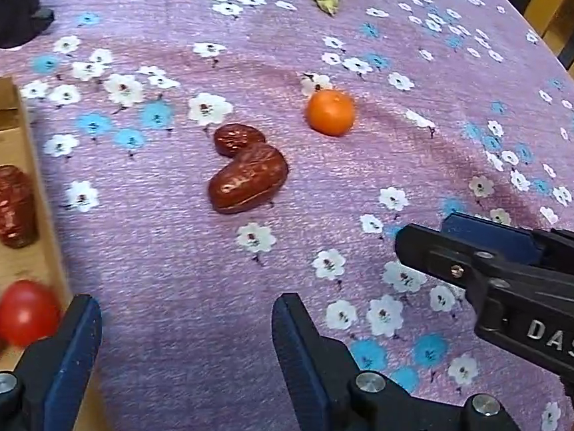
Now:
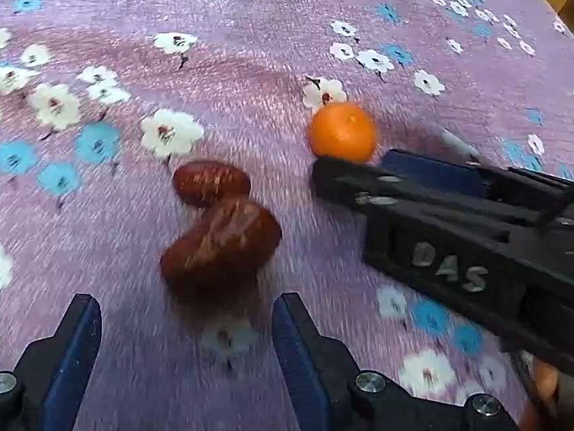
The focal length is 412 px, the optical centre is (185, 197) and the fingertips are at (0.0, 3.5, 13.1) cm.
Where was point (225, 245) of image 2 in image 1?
[251, 172]
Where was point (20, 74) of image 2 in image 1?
[96, 67]
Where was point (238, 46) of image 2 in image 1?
[254, 52]
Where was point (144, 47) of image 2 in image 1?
[186, 52]
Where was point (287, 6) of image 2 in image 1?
[289, 26]
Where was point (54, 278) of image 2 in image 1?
[130, 201]
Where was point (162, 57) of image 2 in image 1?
[199, 60]
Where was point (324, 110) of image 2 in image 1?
[316, 96]
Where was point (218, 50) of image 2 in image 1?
[239, 55]
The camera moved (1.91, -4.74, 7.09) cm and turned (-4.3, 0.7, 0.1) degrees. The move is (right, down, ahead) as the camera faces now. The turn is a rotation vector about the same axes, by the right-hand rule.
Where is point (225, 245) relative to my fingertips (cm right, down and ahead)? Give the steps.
In image 1: (251, 172)
Lens distortion: small
Corrected for the turn = (251, 172) rotated by (4.3, -0.7, -0.1) degrees = (246, 141)
Disparity in y = 141 - 245 = -104 px
Pixels from centre = 141 - 197 = -56 px
Depth = (focal length * move down - pixels from centre * move ahead) / disparity = (412 * (-4.74) - (-56) * 7.09) / (-104) = (-1952.88 - (-397.04)) / (-104) = -1555.84 / (-104) = 15.0 cm
Right of the camera = (x - centre x) * depth / focal length = (225 - 185) * 15.0 / 412 = 1.5 cm
Down from the camera = (y - centre y) * depth / focal length = (245 - 197) * 15.0 / 412 = 1.7 cm
From the fingertips = (right, down, depth) - fingertips = (1.5, 1.7, 15.0) - (0.0, 3.5, 13.1) = (1.5, -1.8, 1.9) cm
If I closed now, would that point be between the fingertips? no
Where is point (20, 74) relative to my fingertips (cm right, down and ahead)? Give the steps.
In image 1: (96, 67)
Lens distortion: too large to triangulate
Depth ~ 19.1 cm
Right of the camera ~ -8.4 cm
Down from the camera ~ -6.3 cm
From the fingertips = (right, down, depth) - fingertips = (-8.4, -6.3, 19.1) - (0.0, 3.5, 13.1) = (-8.4, -9.8, 6.0) cm
If I closed now, would that point be between the fingertips? no
